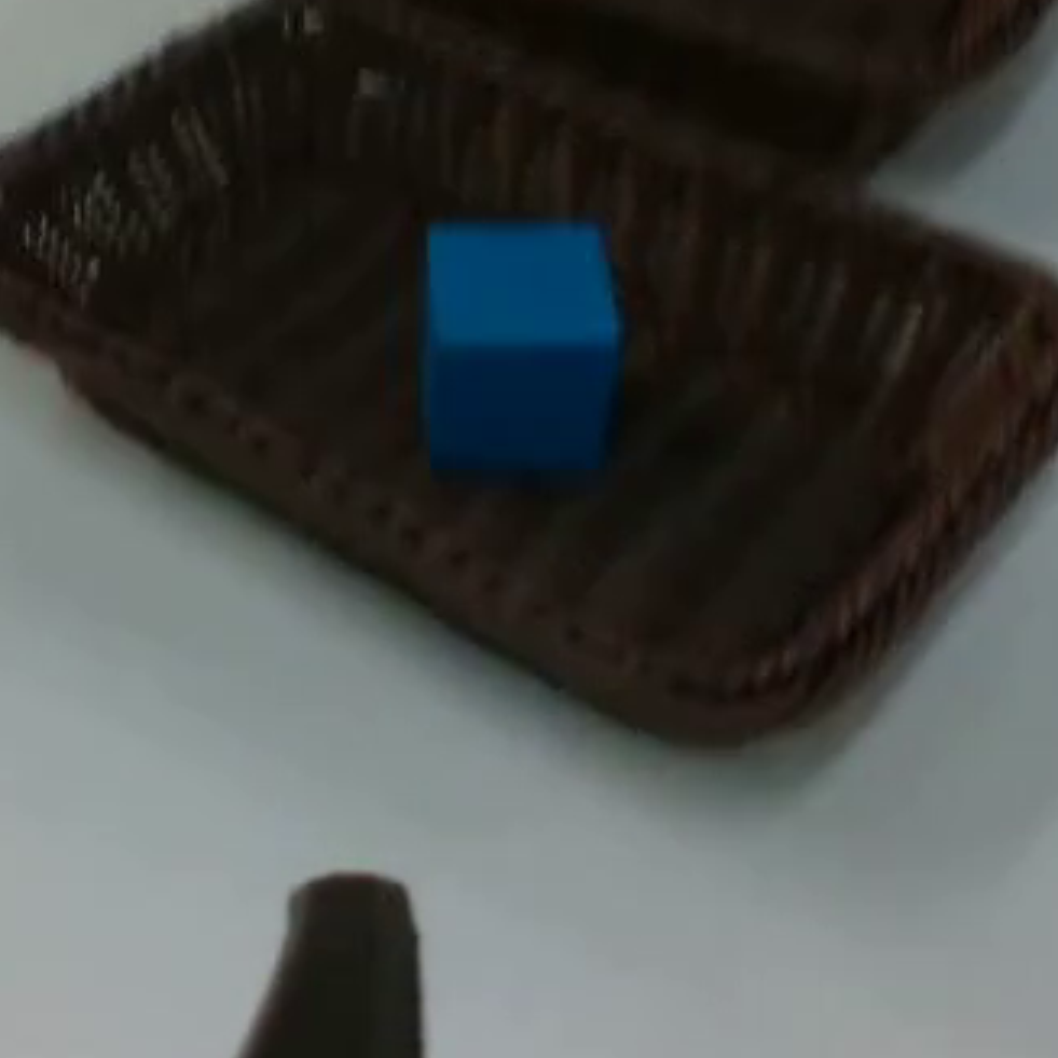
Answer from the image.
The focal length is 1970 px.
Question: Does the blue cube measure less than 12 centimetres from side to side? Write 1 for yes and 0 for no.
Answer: 1

